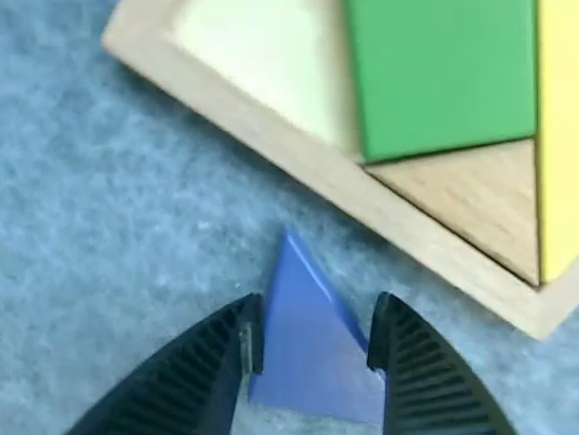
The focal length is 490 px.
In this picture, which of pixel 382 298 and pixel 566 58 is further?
pixel 382 298

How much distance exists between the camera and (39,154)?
0.377 feet

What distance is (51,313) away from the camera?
0.13 m

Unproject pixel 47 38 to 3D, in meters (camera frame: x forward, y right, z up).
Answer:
(0.106, -0.052, 0.039)

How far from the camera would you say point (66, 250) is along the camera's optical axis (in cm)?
12.3

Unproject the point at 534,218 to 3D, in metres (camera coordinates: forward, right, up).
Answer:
(0.105, 0.053, 0.000)

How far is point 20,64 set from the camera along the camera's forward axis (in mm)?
108

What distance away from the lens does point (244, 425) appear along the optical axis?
13.8 centimetres

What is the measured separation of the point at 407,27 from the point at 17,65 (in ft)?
0.28

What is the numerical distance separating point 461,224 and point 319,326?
0.04 metres

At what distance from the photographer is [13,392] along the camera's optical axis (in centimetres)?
13.8

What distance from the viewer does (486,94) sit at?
97mm

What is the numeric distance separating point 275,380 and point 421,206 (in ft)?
0.18

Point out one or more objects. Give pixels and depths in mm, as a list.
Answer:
- green square [438,61]: 95 mm
- tray [292,142]: 104 mm

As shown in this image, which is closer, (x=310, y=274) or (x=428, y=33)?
(x=428, y=33)

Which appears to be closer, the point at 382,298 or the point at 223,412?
the point at 223,412

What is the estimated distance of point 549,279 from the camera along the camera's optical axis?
0.11m

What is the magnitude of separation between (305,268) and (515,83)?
5.9cm
